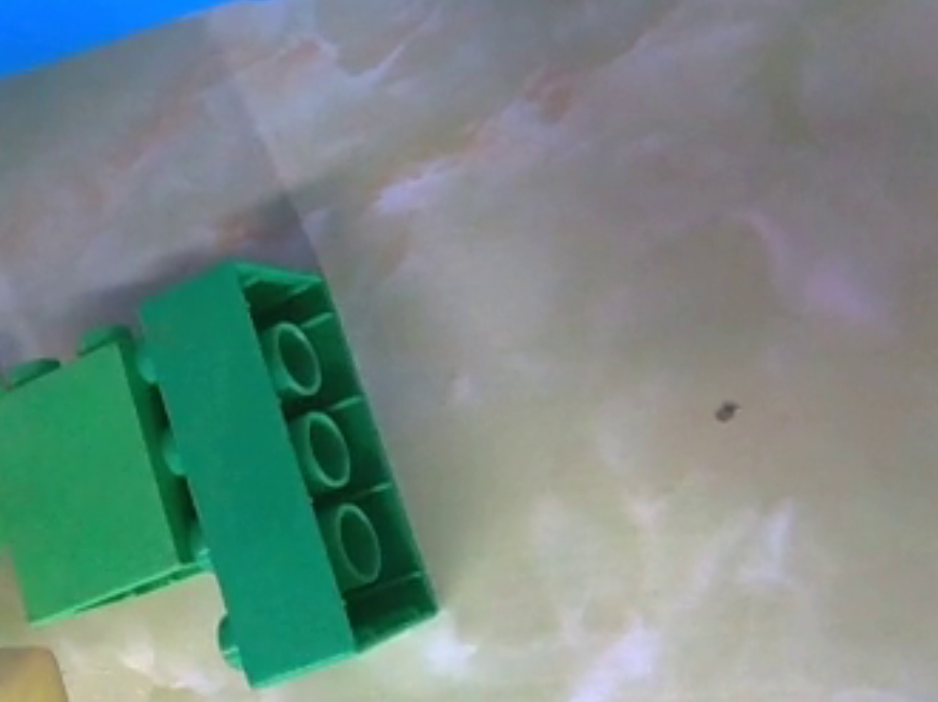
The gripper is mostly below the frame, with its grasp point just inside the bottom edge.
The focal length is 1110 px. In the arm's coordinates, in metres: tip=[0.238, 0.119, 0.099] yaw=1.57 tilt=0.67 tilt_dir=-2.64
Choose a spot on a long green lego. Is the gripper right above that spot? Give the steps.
Long green lego: pixel (294, 470)
Spot straight below the gripper: (720, 555)
Gap right in the picture ≈ -0.058 m
Gap up in the picture ≈ 0.016 m
Picture right, in the arm's axes = (cos(yaw), sin(yaw)) = (cos(1.57), sin(1.57)) = (0.001, 1.000)
Picture up, in the arm's axes = (-sin(yaw), cos(yaw)) = (-1.000, 0.001)
Move = gap right × picture right + gap up × picture up = -0.058 × (0.001, 1.000) + 0.016 × (-1.000, 0.001) = (-0.016, -0.058) m
Goal = tip + move = (0.238, 0.119) + (-0.016, -0.058) = (0.222, 0.061) m
Distance to move = √((-0.016)² + (-0.058)²) = 0.060 m
Lined up (within 0.02 m)? 0.060 ≥ 0.02, so no
